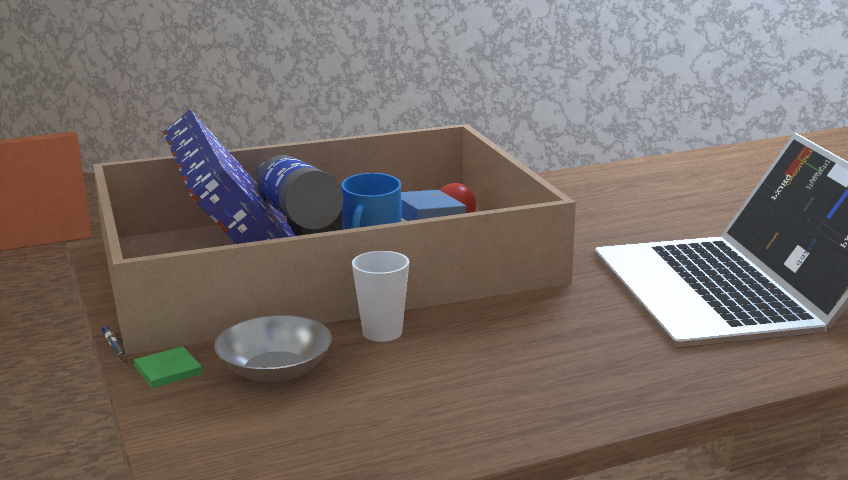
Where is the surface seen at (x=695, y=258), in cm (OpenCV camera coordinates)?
(38.6, 2.6, 153.4)

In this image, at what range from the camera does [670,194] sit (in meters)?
1.818

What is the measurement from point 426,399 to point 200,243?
570 millimetres

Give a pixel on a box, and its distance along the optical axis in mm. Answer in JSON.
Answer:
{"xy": [222, 184], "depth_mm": 1350}

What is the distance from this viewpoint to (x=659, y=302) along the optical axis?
4.605 ft

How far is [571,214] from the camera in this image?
144.8 centimetres

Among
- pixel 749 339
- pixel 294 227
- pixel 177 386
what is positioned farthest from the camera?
pixel 294 227

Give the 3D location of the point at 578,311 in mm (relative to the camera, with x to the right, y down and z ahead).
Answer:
(202, 93, 1408)

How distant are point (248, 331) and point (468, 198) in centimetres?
48.1

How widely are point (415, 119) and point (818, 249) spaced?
271.6 cm

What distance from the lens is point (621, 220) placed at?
67.28 inches

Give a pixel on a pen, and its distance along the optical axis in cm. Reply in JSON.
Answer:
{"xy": [114, 343], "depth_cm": 131.7}

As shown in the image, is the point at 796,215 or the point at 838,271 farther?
the point at 796,215

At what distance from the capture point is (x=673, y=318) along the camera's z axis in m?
1.360

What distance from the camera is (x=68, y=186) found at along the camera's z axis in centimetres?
398.8

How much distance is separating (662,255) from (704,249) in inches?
2.69

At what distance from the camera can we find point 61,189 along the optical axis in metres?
3.982

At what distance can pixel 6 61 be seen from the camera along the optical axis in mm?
4774

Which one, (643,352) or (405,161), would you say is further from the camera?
(405,161)
